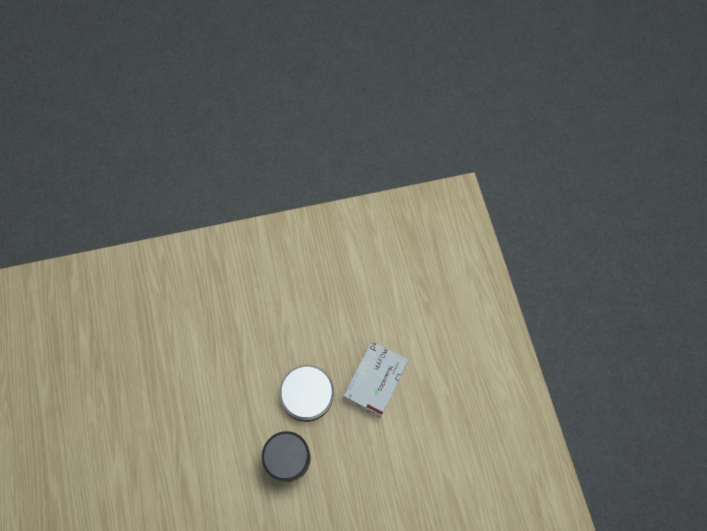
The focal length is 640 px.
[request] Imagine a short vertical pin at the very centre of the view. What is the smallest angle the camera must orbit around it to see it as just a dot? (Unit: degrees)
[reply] 19
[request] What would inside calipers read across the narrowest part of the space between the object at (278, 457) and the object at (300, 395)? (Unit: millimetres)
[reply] 26
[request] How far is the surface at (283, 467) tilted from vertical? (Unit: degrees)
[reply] 90
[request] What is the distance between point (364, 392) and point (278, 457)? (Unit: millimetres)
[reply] 179
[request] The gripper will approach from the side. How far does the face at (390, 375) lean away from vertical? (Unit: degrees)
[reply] 90
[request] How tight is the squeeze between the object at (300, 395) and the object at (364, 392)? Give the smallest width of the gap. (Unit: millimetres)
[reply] 15
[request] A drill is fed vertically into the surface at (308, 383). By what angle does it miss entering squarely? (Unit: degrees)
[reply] 0
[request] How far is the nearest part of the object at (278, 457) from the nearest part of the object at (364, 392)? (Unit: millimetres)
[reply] 90
